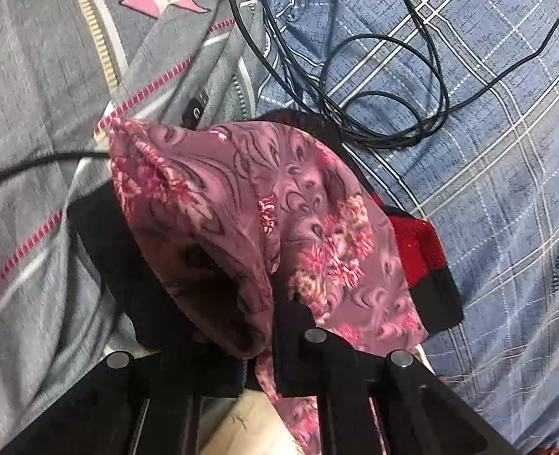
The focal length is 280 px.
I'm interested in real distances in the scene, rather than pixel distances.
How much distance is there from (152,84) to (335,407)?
16.5 cm

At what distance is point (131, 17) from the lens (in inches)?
4.31

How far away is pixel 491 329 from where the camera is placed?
27.1 cm

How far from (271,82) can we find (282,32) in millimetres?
56

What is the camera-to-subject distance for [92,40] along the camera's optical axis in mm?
95

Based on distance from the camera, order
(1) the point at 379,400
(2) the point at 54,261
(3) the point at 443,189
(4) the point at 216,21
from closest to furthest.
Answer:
(1) the point at 379,400 < (2) the point at 54,261 < (4) the point at 216,21 < (3) the point at 443,189

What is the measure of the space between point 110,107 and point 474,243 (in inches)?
12.96

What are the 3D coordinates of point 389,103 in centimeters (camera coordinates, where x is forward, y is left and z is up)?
(21.9, -10.0, 10.9)

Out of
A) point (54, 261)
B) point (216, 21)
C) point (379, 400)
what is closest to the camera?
point (379, 400)

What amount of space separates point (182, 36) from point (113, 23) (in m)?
0.046

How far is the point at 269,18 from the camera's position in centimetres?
19.1

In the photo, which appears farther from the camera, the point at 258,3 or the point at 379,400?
the point at 258,3

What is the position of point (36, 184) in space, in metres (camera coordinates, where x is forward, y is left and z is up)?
(0.090, 0.109, 0.017)

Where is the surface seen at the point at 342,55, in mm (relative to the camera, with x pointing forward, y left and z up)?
(208, -57, 149)

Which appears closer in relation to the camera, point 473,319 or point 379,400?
point 379,400

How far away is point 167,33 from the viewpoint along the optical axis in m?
0.129

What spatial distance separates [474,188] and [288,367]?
254mm

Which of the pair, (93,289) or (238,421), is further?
(238,421)

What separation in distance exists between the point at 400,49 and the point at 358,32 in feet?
0.130

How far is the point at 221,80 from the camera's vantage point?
0.570 feet

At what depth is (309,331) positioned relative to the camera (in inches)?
3.23

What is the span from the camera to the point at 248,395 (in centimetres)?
18.0

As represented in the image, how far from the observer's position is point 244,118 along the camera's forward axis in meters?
0.204
